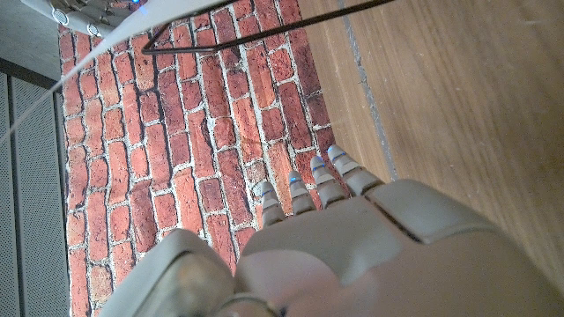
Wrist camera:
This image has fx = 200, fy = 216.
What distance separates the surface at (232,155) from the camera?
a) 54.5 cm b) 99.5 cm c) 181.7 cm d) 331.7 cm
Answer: a)
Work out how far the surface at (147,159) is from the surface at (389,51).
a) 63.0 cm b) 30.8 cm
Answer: a)
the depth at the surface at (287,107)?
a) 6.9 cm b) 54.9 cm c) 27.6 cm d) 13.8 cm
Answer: b)
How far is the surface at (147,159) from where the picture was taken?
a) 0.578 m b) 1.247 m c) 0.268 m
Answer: a)
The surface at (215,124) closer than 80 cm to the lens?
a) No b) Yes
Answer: b)
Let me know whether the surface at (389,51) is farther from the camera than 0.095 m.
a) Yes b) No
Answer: a)
